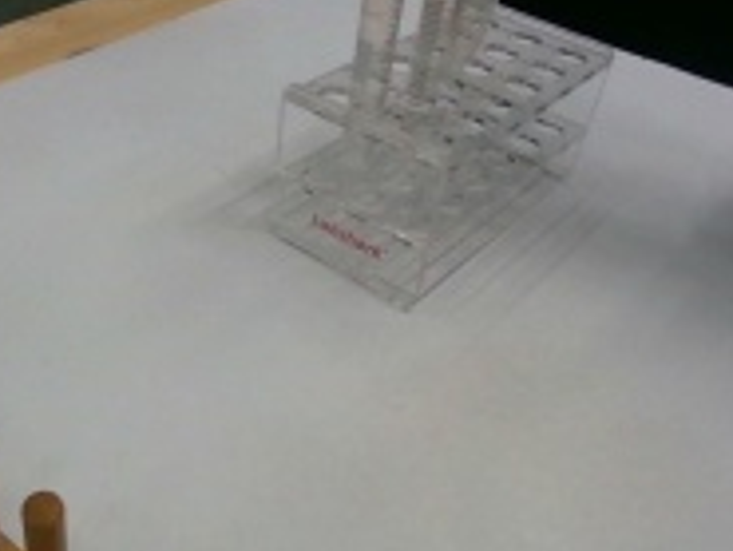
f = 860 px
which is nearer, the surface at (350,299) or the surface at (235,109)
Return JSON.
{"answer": "surface at (350,299)"}
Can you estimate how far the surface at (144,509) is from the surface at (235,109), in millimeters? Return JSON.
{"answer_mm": 275}
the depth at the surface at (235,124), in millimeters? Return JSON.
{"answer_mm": 475}
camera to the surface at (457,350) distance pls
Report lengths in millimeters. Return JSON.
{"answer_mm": 357}
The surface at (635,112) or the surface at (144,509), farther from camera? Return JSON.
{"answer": "surface at (635,112)"}
